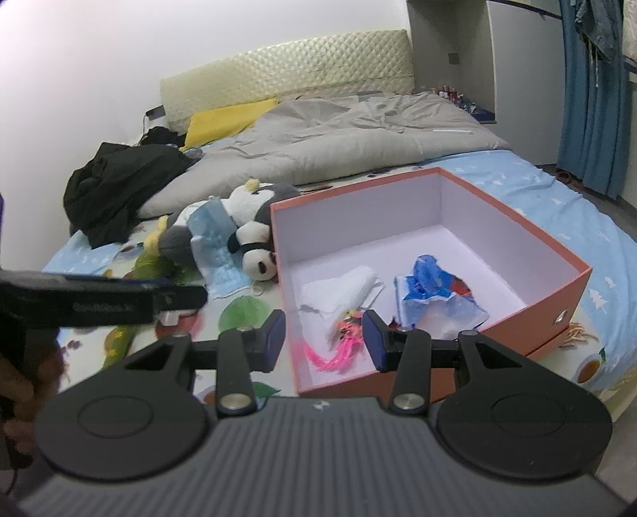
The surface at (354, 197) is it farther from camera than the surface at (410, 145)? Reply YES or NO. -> NO
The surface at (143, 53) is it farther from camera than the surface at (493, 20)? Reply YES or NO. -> YES
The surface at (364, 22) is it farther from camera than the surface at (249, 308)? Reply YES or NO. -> YES
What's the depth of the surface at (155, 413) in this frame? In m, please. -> 0.046 meters
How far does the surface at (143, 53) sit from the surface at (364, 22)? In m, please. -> 1.674 meters
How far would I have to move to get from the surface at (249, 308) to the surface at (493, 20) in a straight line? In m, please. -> 2.056 meters
